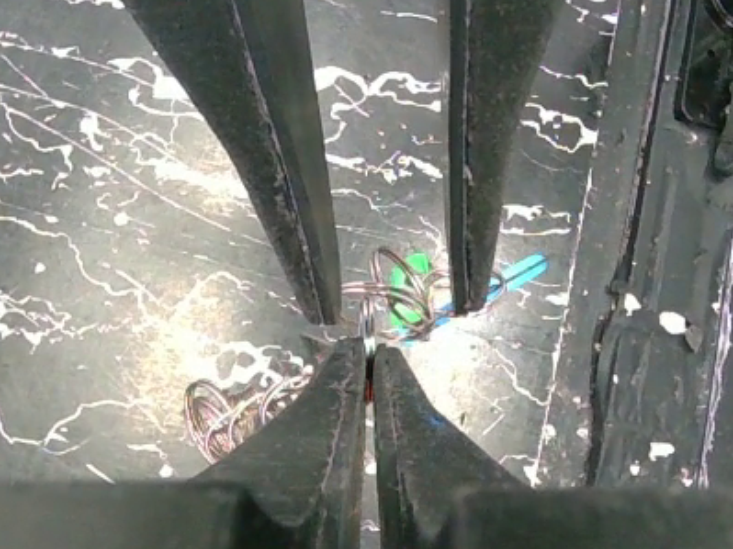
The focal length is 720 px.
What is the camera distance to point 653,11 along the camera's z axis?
470 millimetres

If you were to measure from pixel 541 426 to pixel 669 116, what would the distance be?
0.711 feet

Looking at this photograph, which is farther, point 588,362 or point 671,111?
point 671,111

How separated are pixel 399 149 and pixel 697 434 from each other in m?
0.244

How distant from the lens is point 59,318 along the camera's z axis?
0.380m

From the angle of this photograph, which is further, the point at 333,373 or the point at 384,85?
the point at 384,85

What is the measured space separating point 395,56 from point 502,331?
0.580ft

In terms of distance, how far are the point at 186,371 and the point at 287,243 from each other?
29.0 cm

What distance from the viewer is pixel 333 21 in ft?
1.420

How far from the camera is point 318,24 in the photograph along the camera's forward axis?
43.1 cm

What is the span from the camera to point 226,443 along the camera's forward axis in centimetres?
38.1

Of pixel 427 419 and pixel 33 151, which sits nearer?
pixel 427 419

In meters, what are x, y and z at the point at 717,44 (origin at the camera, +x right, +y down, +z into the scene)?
(0.230, -0.151, 0.464)

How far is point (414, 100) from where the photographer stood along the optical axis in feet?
1.415

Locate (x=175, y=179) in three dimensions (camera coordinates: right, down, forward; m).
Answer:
(-0.106, -0.053, 0.401)

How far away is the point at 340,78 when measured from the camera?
42.7 cm

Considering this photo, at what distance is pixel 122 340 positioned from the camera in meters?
0.382

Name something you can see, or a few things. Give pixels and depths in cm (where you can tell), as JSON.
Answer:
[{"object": "keyring", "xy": [395, 300]}, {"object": "green key", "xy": [419, 263], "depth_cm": 41.3}, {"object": "teal key", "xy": [517, 272], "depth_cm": 42.2}]
